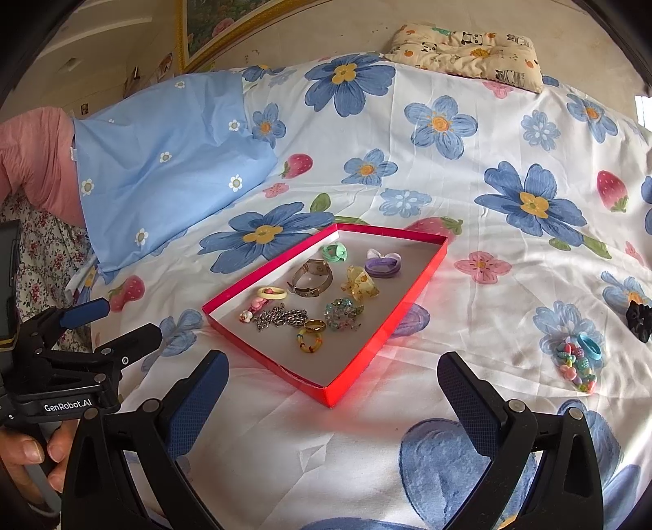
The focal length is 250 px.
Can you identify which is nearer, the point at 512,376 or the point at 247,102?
the point at 512,376

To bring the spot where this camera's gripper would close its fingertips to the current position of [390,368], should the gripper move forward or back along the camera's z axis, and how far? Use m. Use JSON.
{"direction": "forward", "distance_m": 0.070}

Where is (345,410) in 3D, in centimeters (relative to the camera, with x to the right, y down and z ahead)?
(1.1, 9.8, 16.9)

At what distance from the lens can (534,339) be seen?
0.188m

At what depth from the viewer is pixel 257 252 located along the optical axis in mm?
445

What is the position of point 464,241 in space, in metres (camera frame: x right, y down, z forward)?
(0.216, -0.061, 0.361)

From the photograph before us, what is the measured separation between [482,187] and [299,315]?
0.511 metres

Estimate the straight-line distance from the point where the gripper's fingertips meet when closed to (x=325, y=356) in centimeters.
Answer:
10.5

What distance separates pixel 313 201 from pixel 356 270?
0.358 metres

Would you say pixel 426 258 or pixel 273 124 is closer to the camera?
pixel 426 258

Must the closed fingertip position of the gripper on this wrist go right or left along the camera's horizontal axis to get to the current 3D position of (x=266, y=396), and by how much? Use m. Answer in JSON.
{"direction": "left", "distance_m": 0.053}

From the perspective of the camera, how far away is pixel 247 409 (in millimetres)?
170

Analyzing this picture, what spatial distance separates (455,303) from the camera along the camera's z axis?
0.260 meters

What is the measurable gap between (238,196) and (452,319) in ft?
2.187

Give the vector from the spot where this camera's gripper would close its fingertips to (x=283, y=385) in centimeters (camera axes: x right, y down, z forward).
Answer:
(-4.0, 5.2, 6.6)

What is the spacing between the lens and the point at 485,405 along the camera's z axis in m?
0.061

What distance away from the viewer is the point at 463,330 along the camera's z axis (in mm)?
222

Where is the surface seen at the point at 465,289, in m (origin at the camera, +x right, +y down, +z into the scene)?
(0.166, 0.012, 0.277)

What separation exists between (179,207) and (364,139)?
0.529 m

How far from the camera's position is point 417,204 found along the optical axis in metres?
0.497

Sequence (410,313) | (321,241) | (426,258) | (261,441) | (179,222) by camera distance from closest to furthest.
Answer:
(261,441) → (410,313) → (426,258) → (321,241) → (179,222)

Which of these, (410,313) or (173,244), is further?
(173,244)

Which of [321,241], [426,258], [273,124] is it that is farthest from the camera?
[273,124]

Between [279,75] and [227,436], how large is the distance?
98.2cm

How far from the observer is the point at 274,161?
2.502 feet

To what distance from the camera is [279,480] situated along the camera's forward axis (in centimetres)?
12.1

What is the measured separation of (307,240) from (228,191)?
0.402 metres
